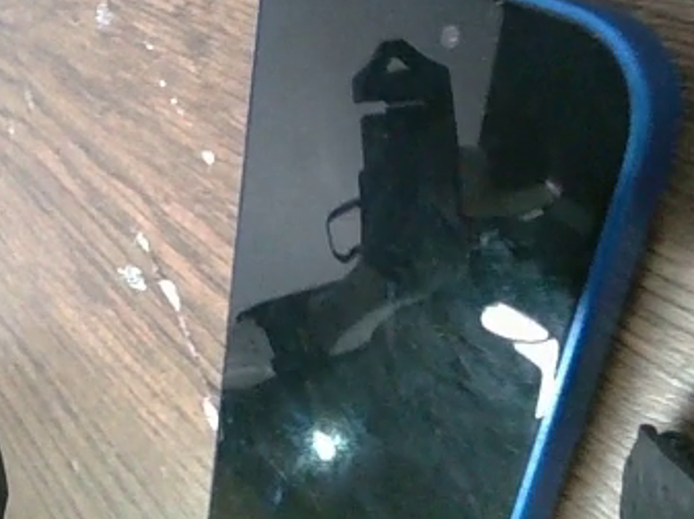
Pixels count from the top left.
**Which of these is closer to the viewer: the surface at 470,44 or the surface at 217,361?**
the surface at 470,44

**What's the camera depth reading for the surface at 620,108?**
about 8.3 cm

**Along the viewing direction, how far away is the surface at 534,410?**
about 10.1 cm

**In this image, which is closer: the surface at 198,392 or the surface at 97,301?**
the surface at 198,392

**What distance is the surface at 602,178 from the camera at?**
about 8.7 cm

